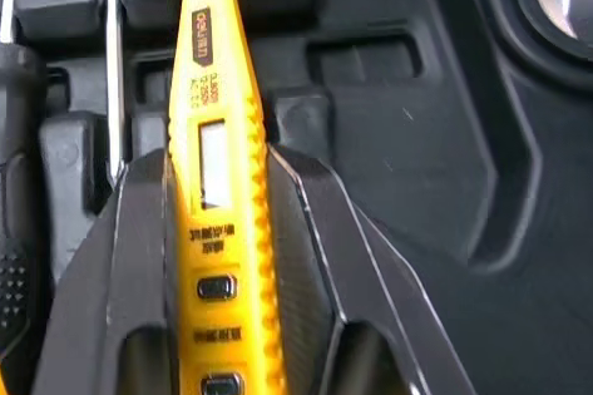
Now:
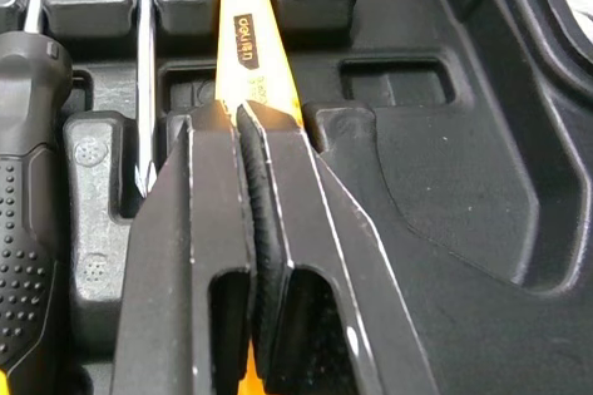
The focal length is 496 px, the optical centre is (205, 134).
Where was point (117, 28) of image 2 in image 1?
[85, 27]
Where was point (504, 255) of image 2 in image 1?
[457, 228]
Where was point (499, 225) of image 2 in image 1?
[455, 199]
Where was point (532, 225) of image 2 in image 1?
[486, 198]
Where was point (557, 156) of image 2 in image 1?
[512, 131]
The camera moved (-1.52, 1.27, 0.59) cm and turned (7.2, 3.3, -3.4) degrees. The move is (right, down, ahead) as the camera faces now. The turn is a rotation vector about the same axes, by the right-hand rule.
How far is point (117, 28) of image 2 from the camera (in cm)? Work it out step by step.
In image 1: (85, 27)
Lens distortion: small
With the camera's turn undone = (85, 27) rotated by (-7.2, -3.3, 3.4) degrees = (62, 82)
Parallax in x = 62 - 117 = -55 px
Pixels from centre = 62 - 205 = -143 px
Depth = (focal length * move right - pixels from centre * move ahead) / parallax = (496 * (-1.52) - (-143) * 0.59) / (-55) = (-753.92 - (-84.37)) / (-55) = -669.55 / (-55) = 12.2 cm
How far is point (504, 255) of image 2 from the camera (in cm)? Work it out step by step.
In image 1: (457, 228)
Lens distortion: too large to triangulate
Depth by eye ≈ 10.6 cm
